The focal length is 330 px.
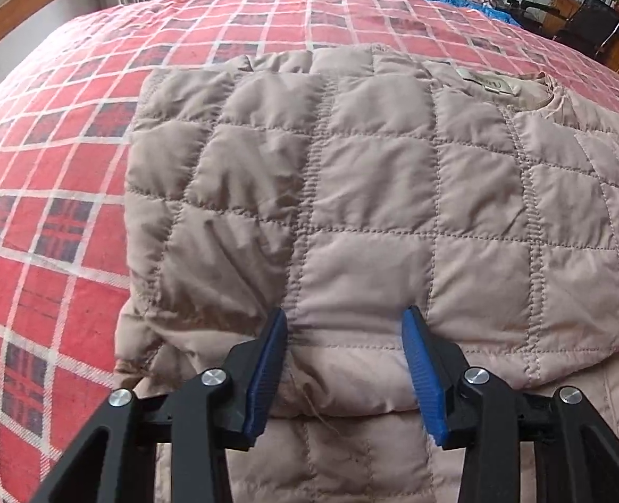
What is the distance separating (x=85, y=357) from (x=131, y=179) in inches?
3.43

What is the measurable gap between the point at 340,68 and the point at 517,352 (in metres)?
0.201

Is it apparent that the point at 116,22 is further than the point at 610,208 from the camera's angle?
Yes

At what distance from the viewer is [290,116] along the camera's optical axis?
0.471ft

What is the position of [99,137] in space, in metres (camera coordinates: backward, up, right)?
(-0.195, 0.080, -0.158)

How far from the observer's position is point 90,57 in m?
0.272

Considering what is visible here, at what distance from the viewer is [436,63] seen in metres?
0.229

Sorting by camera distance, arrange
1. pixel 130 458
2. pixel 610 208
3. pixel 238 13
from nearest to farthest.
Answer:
pixel 130 458, pixel 610 208, pixel 238 13

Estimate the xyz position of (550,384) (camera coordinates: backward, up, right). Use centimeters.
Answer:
(-10.4, -6.0, 10.1)

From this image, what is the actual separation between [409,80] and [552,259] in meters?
0.118

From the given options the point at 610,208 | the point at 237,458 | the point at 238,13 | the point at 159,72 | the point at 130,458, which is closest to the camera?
the point at 130,458

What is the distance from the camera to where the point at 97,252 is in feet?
0.498

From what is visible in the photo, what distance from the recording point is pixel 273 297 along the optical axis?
0.115m

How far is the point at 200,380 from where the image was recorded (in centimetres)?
7.6

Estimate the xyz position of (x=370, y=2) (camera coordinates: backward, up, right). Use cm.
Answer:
(-33.5, 32.8, 7.2)

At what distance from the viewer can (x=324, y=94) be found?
0.151 meters

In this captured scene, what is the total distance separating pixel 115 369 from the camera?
0.123 metres

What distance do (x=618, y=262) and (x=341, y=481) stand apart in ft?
0.526

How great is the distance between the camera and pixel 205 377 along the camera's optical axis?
7.7 cm

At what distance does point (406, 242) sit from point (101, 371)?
14.7cm

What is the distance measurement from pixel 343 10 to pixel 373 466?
42.3cm

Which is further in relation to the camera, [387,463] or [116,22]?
[116,22]

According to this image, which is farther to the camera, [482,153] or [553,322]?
[482,153]
